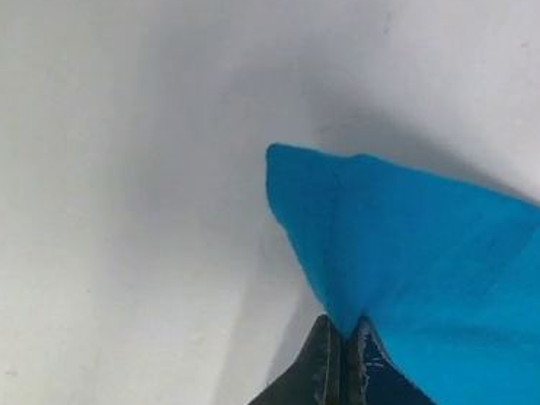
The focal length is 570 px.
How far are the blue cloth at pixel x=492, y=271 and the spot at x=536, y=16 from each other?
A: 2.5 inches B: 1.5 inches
A
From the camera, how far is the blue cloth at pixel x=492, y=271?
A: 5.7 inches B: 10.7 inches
A
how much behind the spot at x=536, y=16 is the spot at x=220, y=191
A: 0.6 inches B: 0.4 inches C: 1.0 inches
C
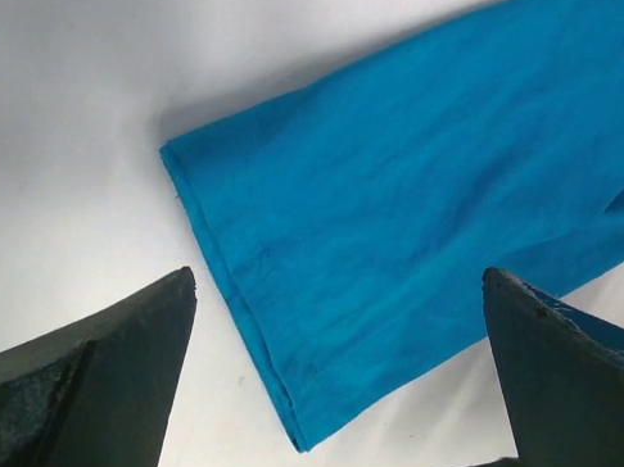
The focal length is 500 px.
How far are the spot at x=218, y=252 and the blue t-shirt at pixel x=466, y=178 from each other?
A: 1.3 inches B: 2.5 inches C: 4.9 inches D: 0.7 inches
C
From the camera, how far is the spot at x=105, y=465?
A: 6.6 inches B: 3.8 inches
B
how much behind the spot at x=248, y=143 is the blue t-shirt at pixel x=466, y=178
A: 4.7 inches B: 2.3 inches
B
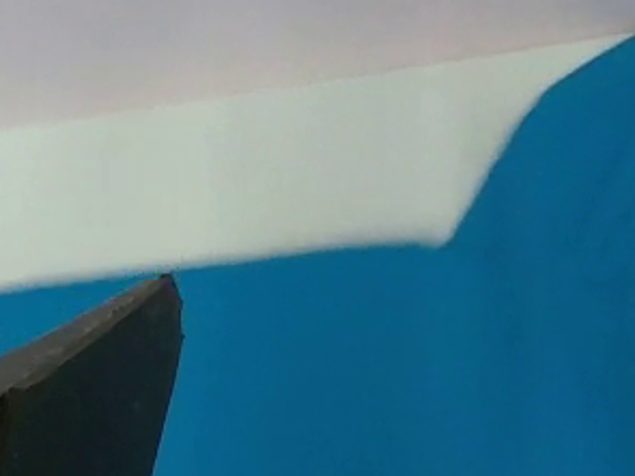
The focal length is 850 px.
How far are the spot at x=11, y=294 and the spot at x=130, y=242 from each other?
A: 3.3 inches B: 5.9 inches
A
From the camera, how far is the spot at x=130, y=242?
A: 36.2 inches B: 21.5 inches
B
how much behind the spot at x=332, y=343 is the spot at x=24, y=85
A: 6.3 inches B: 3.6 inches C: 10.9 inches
B
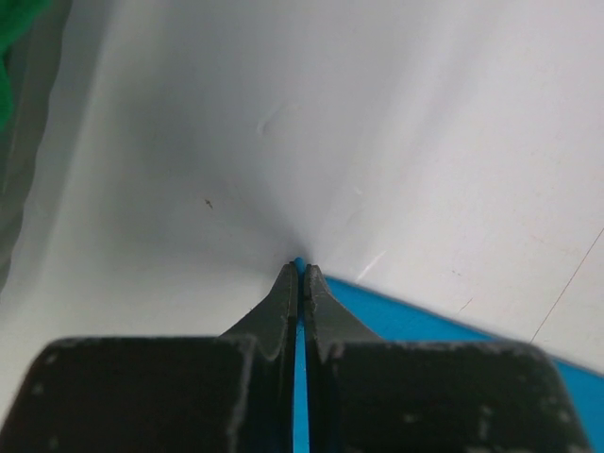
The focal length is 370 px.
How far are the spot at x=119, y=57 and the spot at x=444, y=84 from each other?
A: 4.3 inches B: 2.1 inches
A
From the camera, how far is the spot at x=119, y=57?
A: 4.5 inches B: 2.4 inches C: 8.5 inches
A
